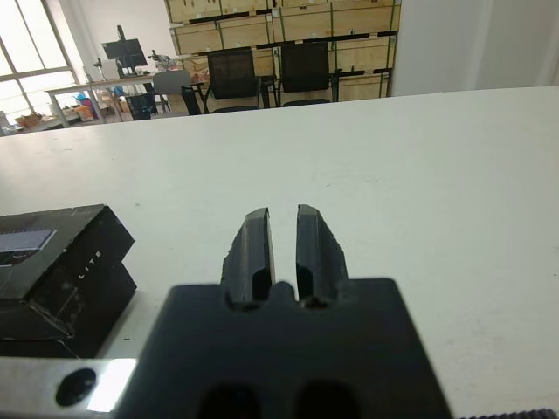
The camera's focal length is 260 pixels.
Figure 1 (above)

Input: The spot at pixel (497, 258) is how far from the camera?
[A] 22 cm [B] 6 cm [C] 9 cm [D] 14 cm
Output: [D]
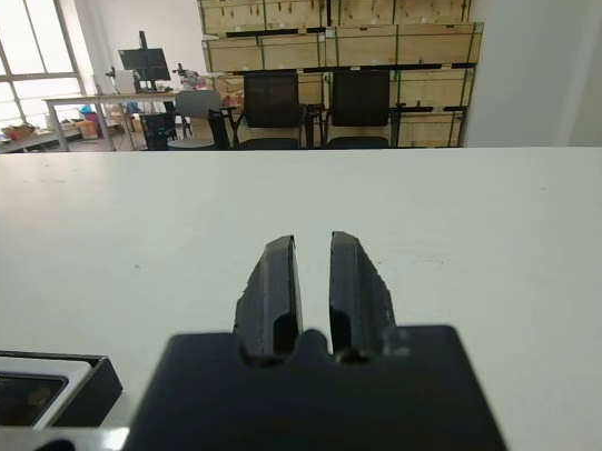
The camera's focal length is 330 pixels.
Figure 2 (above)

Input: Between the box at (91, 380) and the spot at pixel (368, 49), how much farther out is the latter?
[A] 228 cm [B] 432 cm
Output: [A]
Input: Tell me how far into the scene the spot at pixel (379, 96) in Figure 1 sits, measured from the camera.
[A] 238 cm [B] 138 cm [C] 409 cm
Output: [A]
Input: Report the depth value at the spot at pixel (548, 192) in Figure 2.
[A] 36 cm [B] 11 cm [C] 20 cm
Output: [A]
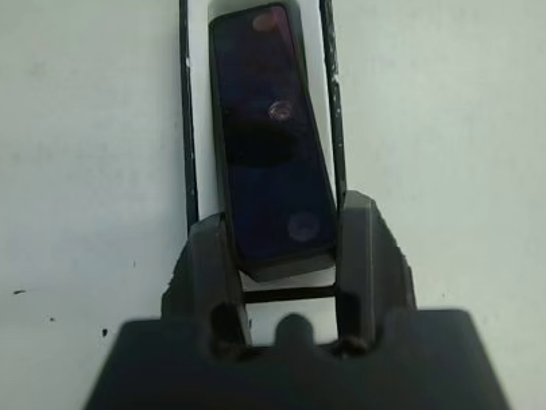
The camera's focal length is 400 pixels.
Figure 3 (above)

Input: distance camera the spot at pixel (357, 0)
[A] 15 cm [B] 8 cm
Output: [A]
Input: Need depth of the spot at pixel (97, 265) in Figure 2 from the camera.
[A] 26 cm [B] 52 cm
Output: [A]
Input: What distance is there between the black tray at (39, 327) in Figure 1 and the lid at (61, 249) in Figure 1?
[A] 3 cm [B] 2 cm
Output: [A]
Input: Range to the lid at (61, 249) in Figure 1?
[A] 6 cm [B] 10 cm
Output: [B]
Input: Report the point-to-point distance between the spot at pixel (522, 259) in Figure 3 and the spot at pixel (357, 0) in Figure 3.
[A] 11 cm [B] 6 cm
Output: [A]
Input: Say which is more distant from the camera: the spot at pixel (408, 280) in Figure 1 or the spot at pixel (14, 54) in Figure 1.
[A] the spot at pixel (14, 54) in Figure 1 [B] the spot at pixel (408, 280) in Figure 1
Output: [A]
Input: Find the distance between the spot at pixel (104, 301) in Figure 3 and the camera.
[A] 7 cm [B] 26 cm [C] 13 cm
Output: [C]
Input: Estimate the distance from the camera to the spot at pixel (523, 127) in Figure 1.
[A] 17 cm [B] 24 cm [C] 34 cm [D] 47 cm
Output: [C]
